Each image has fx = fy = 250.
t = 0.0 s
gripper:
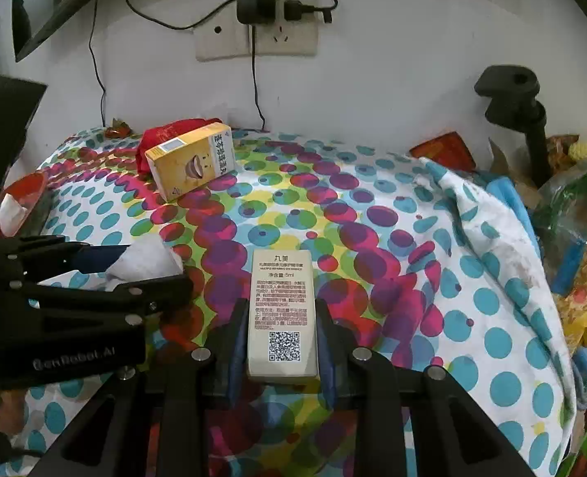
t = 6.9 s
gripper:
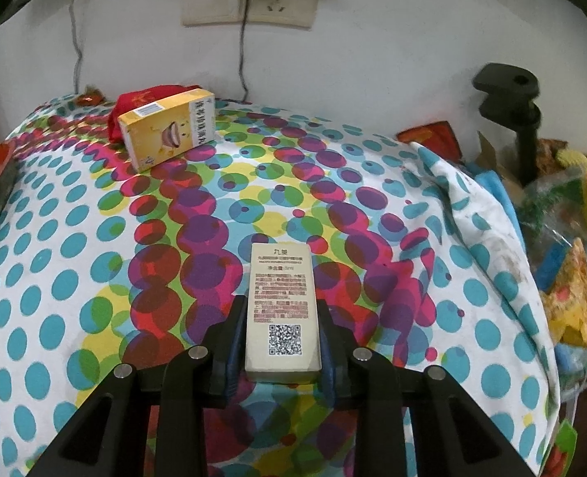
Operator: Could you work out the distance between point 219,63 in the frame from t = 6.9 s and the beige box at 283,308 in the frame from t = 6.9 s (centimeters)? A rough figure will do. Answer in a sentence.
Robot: It's about 32 centimeters.
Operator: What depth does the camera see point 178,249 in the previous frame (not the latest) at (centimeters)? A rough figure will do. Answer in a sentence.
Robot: The depth is 18 centimeters.
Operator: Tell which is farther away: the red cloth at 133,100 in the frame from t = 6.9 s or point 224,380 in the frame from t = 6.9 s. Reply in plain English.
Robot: Farther: the red cloth at 133,100 in the frame from t = 6.9 s
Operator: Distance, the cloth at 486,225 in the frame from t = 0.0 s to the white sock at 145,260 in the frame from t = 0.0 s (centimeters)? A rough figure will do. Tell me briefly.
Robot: Roughly 25 centimeters.
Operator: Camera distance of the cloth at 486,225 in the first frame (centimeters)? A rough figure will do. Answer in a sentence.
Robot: It's about 16 centimeters away.
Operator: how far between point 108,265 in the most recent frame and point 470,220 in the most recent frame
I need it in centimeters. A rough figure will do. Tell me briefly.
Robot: Best guess: 27 centimeters.
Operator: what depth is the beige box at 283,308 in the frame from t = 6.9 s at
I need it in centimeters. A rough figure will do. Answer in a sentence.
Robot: Its depth is about 10 centimeters.
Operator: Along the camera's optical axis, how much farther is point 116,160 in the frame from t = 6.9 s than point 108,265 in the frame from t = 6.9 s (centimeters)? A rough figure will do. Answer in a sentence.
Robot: Point 116,160 in the frame from t = 6.9 s is 7 centimeters farther back.
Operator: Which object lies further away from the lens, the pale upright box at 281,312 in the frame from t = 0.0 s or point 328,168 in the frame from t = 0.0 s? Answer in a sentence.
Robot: That would be point 328,168 in the frame from t = 0.0 s.
